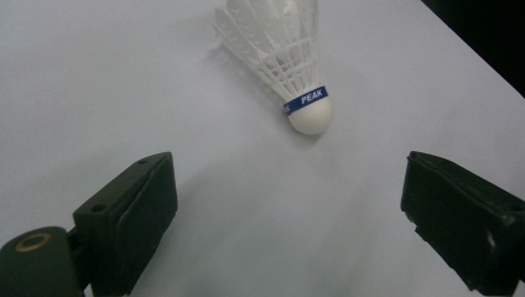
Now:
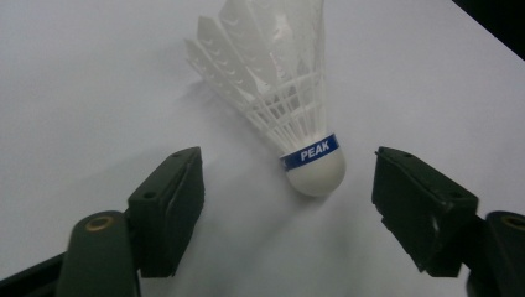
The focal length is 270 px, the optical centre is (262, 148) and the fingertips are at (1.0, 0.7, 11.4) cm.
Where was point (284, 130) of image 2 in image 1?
[288, 81]
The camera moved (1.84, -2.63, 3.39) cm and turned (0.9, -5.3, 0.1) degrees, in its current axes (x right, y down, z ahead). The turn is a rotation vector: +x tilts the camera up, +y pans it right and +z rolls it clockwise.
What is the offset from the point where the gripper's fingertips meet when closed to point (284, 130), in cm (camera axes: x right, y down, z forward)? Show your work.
In image 1: (288, 81)
Lens distortion: small
With the camera's turn undone = (288, 81) rotated by (-0.9, 5.3, -0.1) degrees = (313, 85)
Disparity in y = 85 - 130 = -45 px
Pixels from centre = 85 - 148 = -63 px
Depth = (focal length × move down - pixels from centre × move ahead) / disparity = (270 × (-2.63) - (-63) × 3.39) / (-45) = (-710.1 - (-213.57)) / (-45) = -496.53 / (-45) = 11.0 cm
Right of the camera = (x - centre x) × depth / focal length = (284 - 262) × 11.0 / 270 = 0.9 cm
Down from the camera = (y - centre y) × depth / focal length = (130 - 148) × 11.0 / 270 = -0.7 cm
Offset = (right, down, depth) - fingertips = (0.9, -0.7, 11.0) - (1.0, 0.7, 11.4) = (-0.1, -1.4, -0.4) cm
Between the fingers? maybe
